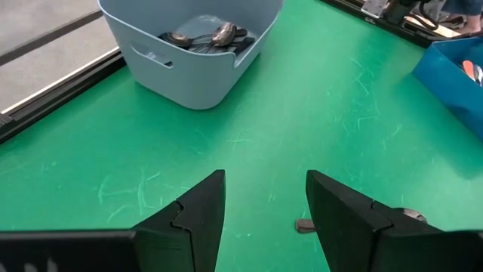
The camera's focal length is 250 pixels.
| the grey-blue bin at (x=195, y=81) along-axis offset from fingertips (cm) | 21.2 |
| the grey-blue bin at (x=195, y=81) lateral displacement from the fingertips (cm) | left 7.2 |
